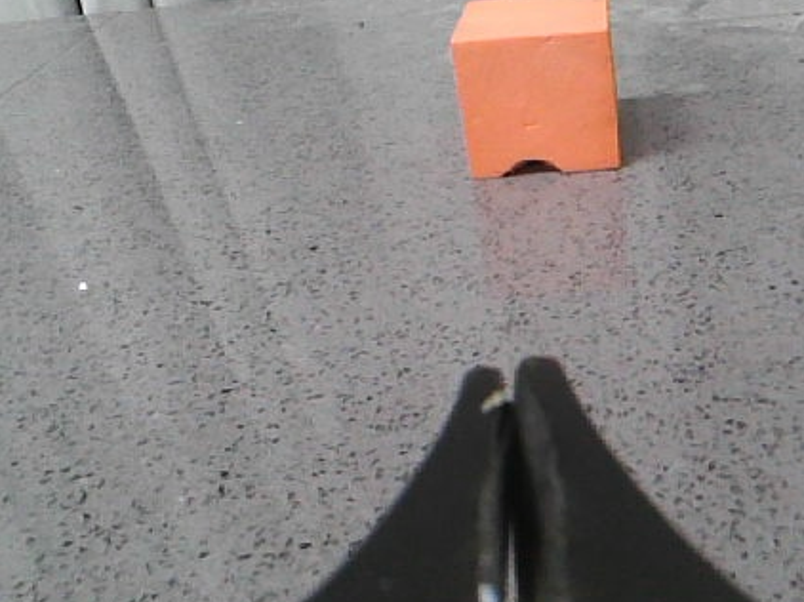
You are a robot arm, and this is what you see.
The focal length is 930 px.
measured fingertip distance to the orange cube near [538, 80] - 248 mm
